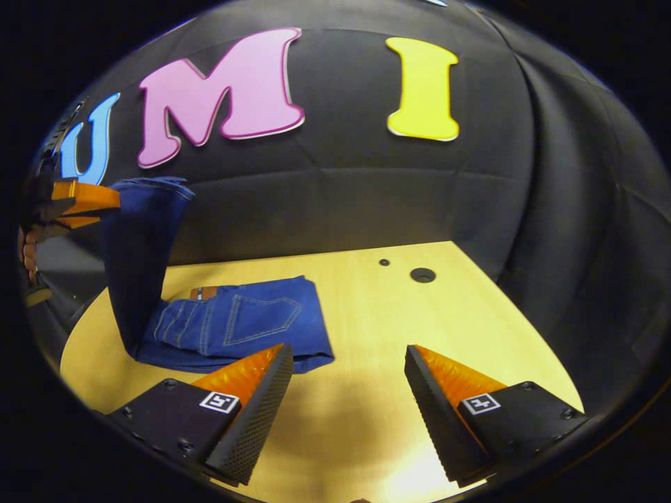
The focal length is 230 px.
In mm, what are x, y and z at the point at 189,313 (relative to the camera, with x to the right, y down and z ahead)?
(-257, 119, 317)

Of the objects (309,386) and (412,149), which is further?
(412,149)

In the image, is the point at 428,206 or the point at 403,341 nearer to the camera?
the point at 403,341

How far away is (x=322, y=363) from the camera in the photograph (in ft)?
0.910

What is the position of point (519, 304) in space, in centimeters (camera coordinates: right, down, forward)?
(58.6, 18.8, 51.8)

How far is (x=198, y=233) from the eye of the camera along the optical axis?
0.458 metres

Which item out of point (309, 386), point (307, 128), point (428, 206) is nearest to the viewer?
point (309, 386)

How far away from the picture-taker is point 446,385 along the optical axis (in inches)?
3.22

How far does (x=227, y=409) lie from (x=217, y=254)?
1.719 ft

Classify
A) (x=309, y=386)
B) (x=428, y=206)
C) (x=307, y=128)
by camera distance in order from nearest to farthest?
(x=309, y=386), (x=307, y=128), (x=428, y=206)

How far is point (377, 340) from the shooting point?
1.024ft

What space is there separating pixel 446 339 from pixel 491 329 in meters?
0.090

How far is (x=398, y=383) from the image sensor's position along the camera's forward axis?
0.238 metres

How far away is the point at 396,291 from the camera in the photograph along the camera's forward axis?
1.340ft

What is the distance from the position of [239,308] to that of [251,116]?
388 millimetres

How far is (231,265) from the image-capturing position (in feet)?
1.751

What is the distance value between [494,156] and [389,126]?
0.944 feet

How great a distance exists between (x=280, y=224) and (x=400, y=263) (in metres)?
0.285

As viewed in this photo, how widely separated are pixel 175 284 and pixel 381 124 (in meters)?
0.639

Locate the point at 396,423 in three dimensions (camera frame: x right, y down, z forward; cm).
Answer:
(6.9, 23.1, 18.4)

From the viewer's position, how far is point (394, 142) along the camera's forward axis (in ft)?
1.264

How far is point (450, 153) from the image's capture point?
0.402m
